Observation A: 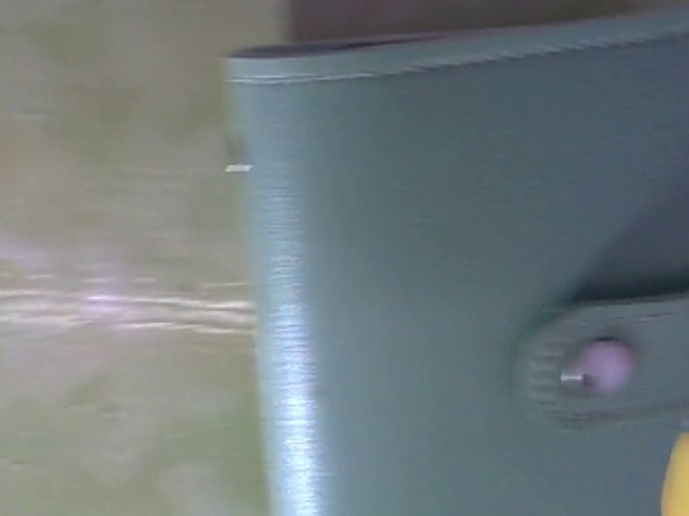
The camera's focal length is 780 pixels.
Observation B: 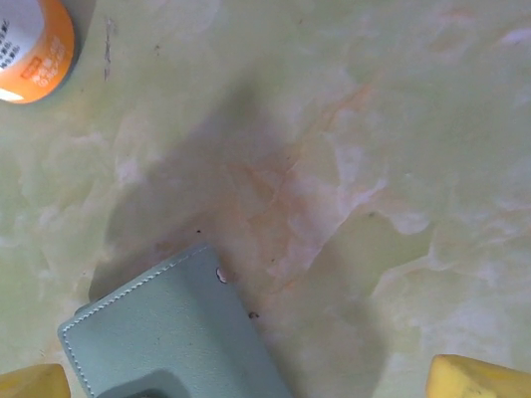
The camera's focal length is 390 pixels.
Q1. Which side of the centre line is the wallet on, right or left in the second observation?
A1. left

